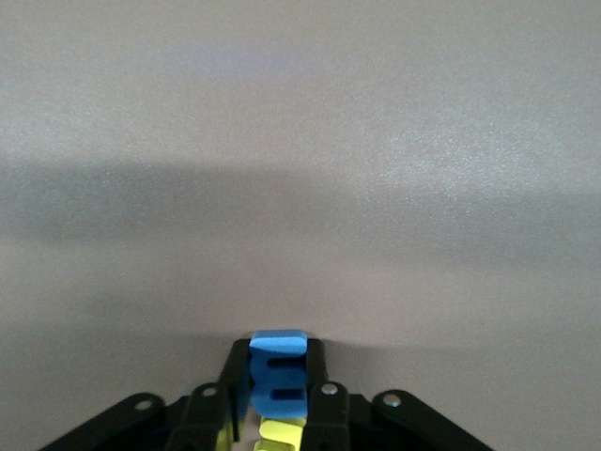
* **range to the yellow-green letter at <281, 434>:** 15.6 centimeters
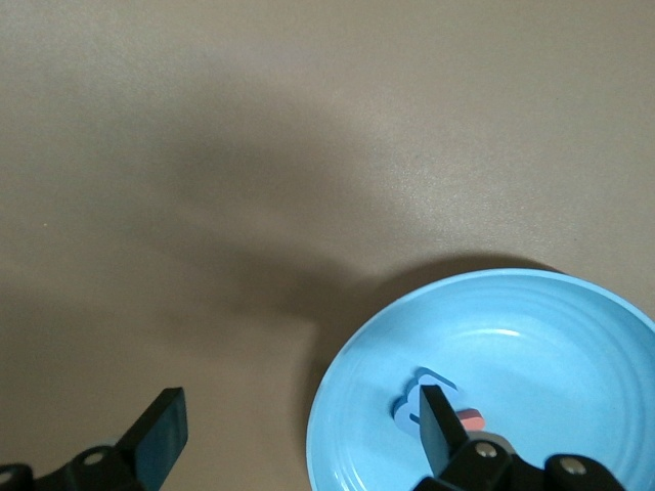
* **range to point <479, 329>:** 21.1 centimeters
